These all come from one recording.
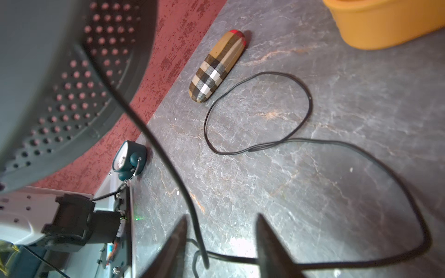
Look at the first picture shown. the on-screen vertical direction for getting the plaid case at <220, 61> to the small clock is down
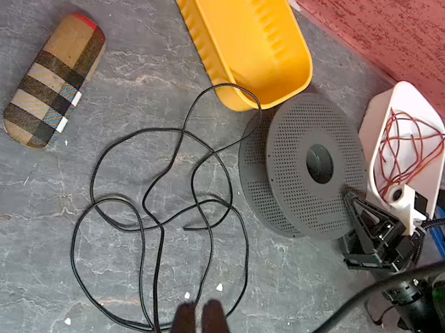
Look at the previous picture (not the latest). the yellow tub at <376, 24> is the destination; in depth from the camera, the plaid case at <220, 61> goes closer
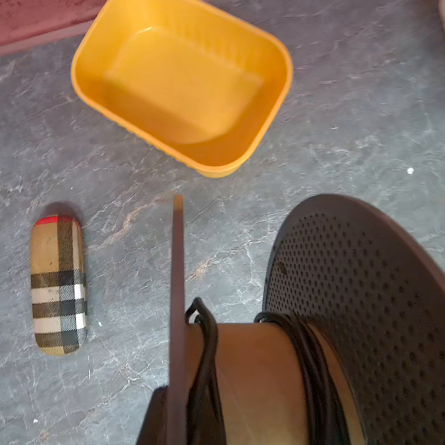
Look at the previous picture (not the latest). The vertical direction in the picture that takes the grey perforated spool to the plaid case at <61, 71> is up.
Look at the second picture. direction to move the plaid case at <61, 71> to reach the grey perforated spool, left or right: right
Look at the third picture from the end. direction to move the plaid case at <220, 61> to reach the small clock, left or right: left
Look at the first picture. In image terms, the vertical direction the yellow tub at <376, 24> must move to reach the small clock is down.
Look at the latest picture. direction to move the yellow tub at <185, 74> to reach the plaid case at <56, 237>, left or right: left
